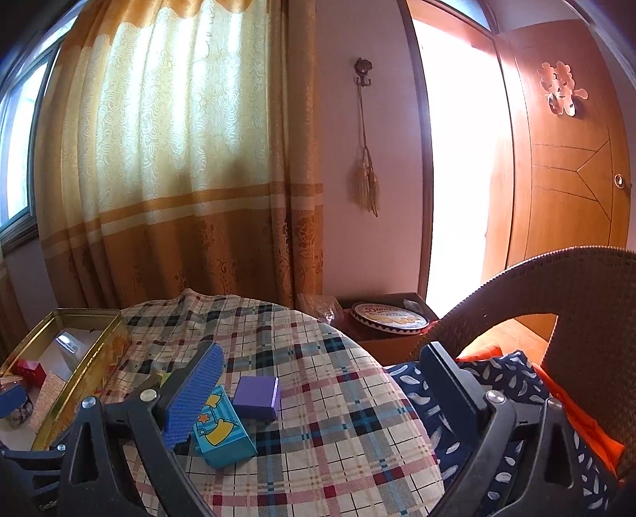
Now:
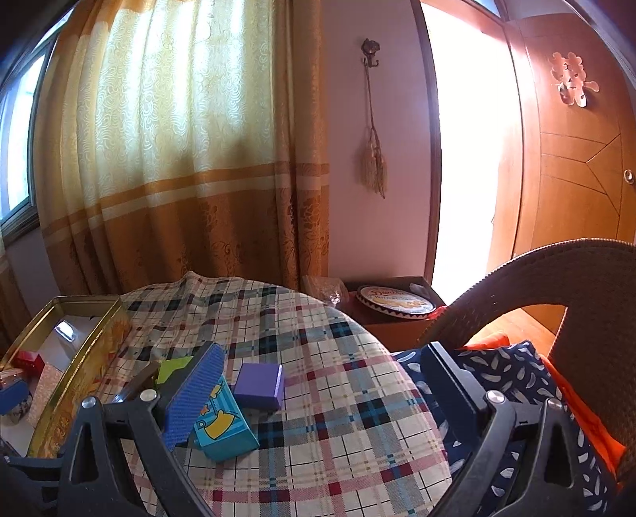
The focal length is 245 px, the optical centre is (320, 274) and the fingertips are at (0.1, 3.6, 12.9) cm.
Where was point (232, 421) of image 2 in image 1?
[231, 429]
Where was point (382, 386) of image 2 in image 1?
[373, 396]
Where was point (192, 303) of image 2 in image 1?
[191, 319]
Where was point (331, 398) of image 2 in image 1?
[325, 408]
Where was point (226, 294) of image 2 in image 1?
[223, 311]
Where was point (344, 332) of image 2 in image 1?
[337, 347]
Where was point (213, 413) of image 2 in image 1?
[213, 422]
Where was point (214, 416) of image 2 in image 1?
[214, 425]
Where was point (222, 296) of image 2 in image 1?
[219, 313]
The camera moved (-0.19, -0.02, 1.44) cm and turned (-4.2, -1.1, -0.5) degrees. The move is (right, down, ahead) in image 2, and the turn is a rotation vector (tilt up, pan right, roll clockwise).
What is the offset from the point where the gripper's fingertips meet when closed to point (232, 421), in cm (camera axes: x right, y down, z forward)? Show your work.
Match in image 1: (231, 429)
Lens distortion: too large to triangulate
Estimated depth ≈ 14.0 cm
Right of the camera ≈ -6.2 cm
Down from the camera ≈ 10.3 cm
From the fingertips = (right, down, depth) − fingertips = (-6.2, 10.3, 14.0) − (0.1, 3.6, 12.9) = (-6.3, 6.7, 1.1) cm
Between the fingers? no
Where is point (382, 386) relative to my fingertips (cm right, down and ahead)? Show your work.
Match in image 1: (373, 396)
Lens distortion: too large to triangulate
Estimated depth ≈ 18.8 cm
Right of the camera ≈ 5.2 cm
Down from the camera ≈ 9.6 cm
From the fingertips = (right, down, depth) − fingertips = (5.2, 9.6, 18.8) − (0.1, 3.6, 12.9) = (5.1, 6.0, 5.9) cm
Between the fingers? no
